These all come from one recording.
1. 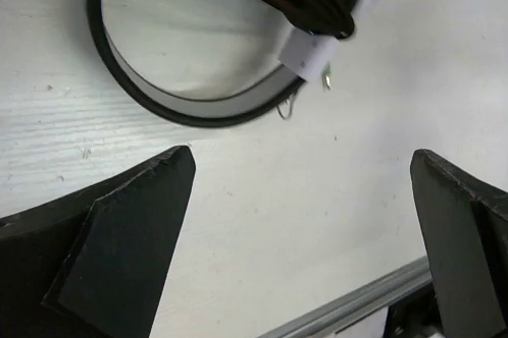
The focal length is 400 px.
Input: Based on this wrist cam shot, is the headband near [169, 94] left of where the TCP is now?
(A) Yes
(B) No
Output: A
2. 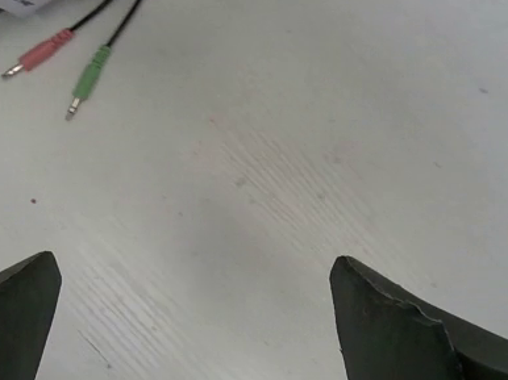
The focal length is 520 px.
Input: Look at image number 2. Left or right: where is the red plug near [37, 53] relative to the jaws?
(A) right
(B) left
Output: B
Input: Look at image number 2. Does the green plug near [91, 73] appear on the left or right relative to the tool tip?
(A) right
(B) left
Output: B
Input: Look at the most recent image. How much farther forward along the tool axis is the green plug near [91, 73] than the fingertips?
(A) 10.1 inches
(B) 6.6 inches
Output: B
